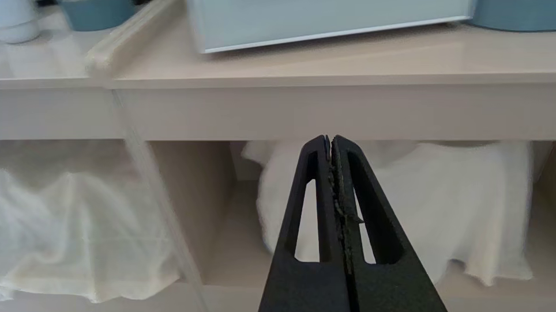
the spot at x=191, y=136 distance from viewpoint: 54 centimeters
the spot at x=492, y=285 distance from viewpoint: 72 centimeters
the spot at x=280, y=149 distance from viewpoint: 67 centimeters
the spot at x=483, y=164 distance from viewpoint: 62 centimeters
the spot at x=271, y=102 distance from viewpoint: 48 centimeters
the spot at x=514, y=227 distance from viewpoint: 70 centimeters
